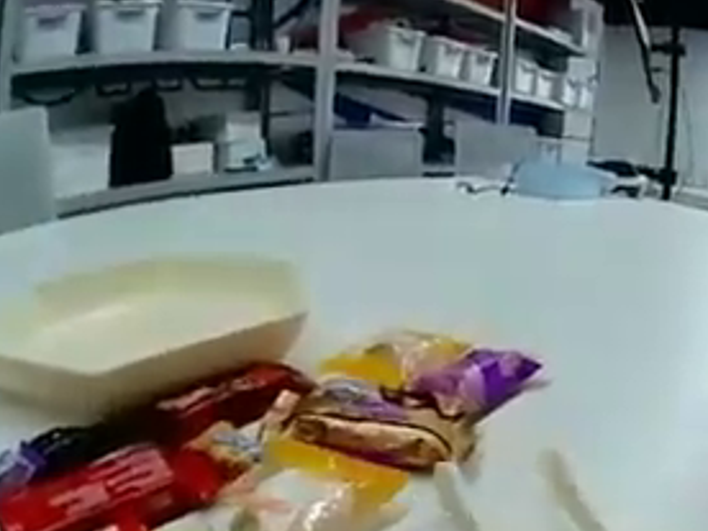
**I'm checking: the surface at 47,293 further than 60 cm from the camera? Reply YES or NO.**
NO

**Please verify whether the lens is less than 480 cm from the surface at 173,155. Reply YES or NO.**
YES

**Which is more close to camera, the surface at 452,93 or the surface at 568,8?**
The surface at 452,93

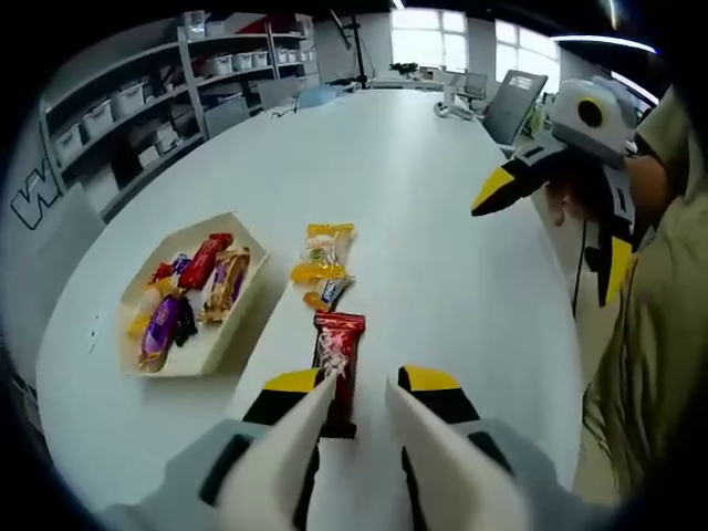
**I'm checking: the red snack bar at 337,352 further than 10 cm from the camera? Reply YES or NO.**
YES

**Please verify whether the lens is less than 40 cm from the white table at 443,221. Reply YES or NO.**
YES

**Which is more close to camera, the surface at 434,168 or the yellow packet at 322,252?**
The yellow packet at 322,252

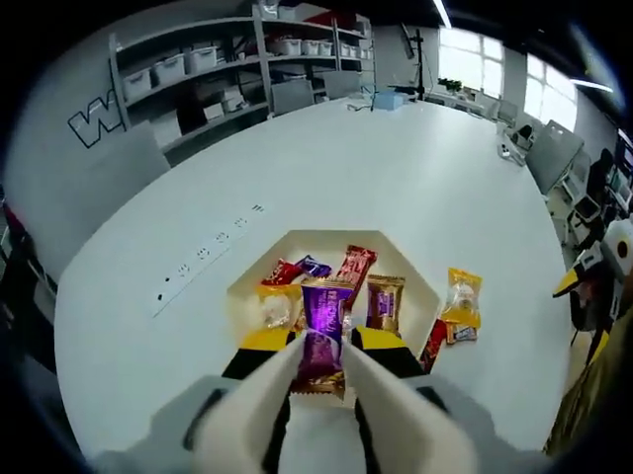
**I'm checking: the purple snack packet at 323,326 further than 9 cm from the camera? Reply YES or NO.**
YES

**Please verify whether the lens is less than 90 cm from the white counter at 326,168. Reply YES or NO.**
YES

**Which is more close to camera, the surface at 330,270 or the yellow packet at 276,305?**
The yellow packet at 276,305

